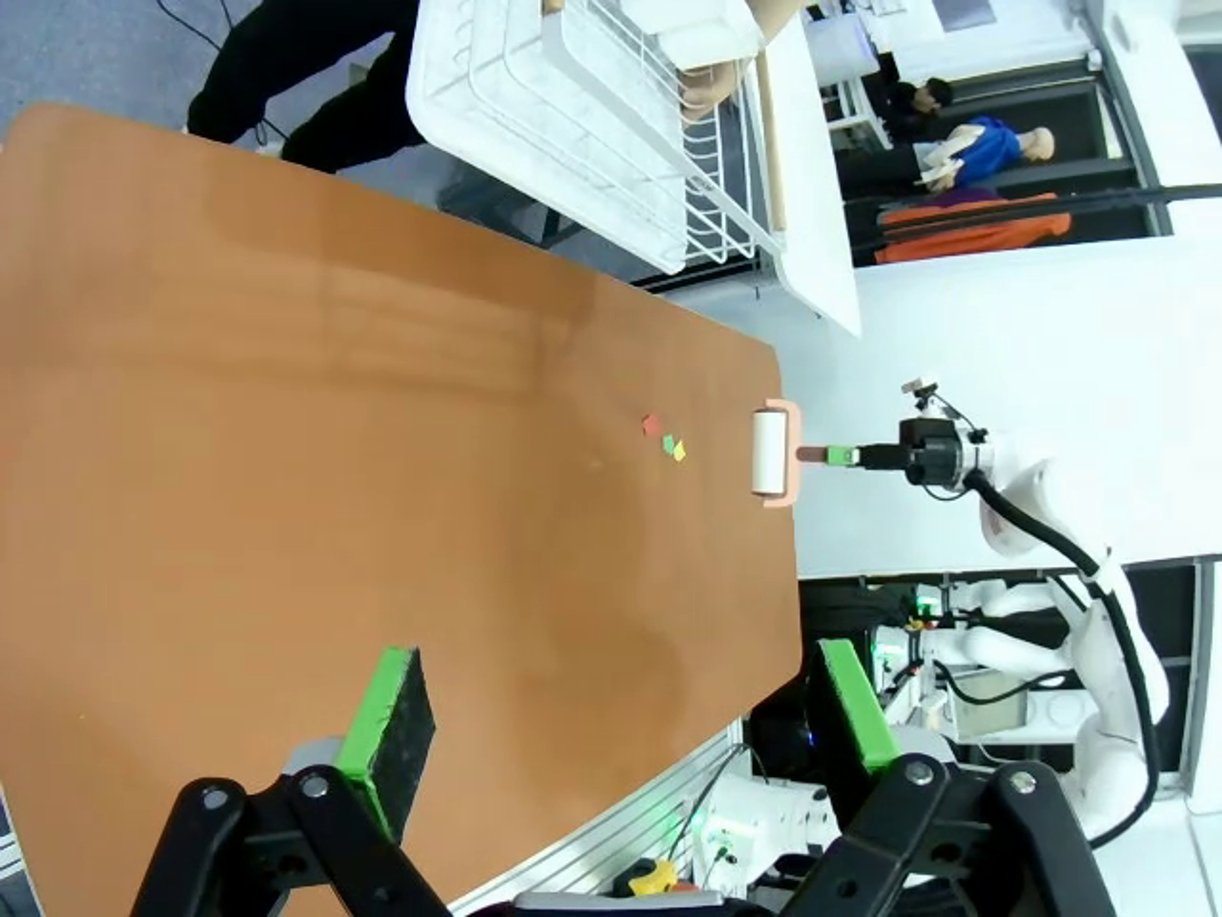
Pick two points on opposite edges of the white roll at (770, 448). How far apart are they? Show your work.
Actual span ≈ 10.5 cm
Edge pixels: (770, 411), (770, 495)
Span in the image = 495 - 411 = 84 px
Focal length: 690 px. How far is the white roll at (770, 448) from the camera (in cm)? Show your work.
Distance from the camera = focal length × actual span / span in the image = 690 × 10.5 / 84 = 86.2 cm
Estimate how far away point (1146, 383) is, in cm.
150.1
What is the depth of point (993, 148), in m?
2.295
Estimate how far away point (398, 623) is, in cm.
49.5
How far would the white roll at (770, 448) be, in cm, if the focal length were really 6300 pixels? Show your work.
Distance from the camera = focal length × actual span / span in the image = 6300 × 10.5 / 84 = 787.5 cm
